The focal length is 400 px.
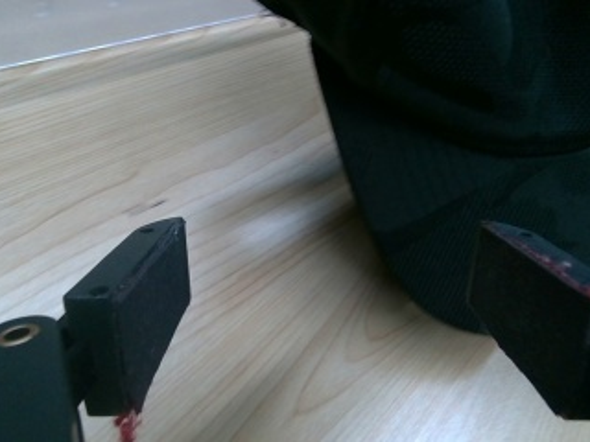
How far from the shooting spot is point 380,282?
194 millimetres

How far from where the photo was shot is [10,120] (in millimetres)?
187

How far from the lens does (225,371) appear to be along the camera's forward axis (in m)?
0.150

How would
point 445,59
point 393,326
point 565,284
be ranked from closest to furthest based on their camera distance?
point 565,284, point 445,59, point 393,326

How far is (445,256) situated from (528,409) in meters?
0.082

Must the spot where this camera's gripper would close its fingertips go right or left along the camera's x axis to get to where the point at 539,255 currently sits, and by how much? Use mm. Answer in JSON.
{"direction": "right", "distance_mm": 36}

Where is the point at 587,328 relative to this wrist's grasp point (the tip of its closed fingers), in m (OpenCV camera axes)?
(0.037, 0.010, -0.050)

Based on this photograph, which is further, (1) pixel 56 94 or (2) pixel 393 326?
(1) pixel 56 94

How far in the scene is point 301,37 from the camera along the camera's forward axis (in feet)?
1.026

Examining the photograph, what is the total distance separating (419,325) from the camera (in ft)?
0.612

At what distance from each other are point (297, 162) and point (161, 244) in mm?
155

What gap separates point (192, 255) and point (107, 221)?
39mm

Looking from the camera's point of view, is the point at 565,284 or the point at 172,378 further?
the point at 172,378

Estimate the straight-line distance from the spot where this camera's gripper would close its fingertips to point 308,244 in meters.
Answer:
0.083

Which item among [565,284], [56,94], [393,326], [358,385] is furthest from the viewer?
[56,94]

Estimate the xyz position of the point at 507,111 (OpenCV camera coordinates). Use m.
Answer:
(0.077, -0.040, 0.145)

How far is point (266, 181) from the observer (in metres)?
0.212

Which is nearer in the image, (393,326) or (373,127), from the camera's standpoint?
(373,127)

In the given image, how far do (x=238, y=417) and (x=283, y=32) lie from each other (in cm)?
27.5

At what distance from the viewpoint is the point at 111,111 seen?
0.686 feet

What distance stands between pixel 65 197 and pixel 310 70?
0.616 ft

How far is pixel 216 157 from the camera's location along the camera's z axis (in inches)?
8.33

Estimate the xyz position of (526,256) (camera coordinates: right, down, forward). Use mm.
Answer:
(43, 7, 75)

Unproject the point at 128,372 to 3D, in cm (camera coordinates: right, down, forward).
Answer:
(-2.7, 2.5, 6.4)

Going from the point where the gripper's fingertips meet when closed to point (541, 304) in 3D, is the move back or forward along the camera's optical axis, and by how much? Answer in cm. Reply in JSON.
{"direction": "back", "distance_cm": 4.1}

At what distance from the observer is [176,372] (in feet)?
0.474

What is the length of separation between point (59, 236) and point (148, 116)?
84 millimetres
